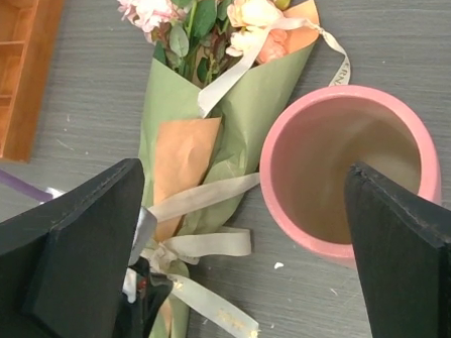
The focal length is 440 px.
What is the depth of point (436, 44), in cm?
48.9
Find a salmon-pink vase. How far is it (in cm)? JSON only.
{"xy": [347, 124], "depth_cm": 25.1}
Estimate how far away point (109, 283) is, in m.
0.116
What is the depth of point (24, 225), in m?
0.088
